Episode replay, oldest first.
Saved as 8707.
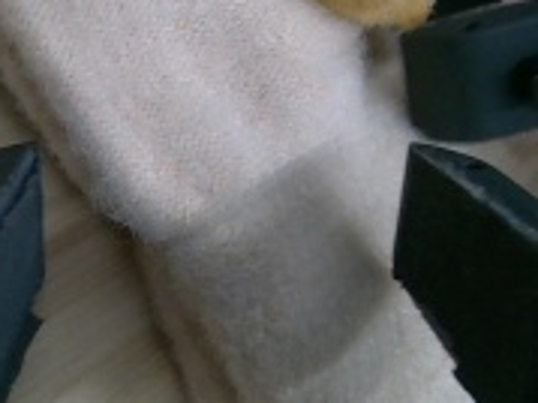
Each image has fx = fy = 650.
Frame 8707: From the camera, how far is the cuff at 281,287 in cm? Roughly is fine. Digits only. 12
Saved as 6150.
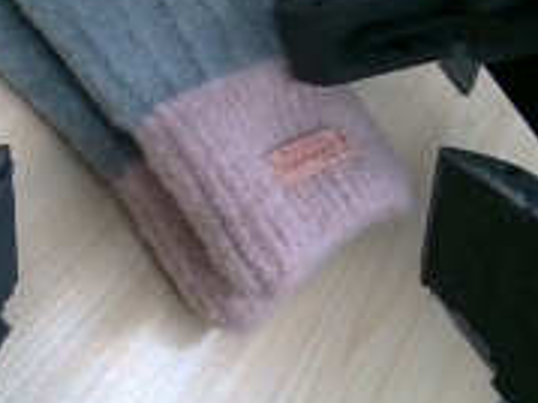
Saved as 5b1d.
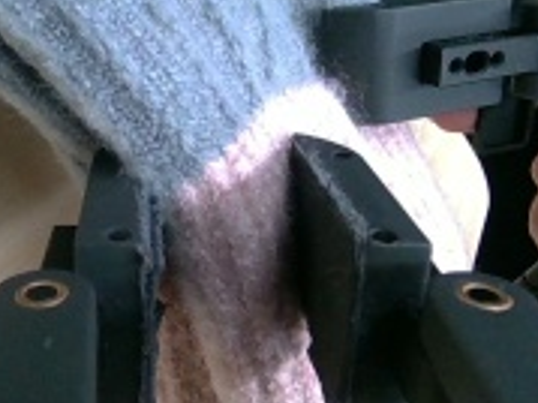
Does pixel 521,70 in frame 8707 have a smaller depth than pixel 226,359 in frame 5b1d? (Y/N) N
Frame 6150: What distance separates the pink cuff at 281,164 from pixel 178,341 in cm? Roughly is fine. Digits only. 5
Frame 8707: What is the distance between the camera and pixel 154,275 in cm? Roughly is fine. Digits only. 12
